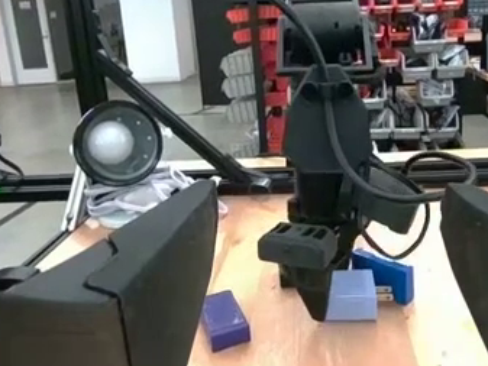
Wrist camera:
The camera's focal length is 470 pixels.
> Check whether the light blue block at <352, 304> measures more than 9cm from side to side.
no
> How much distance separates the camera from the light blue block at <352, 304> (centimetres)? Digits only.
42
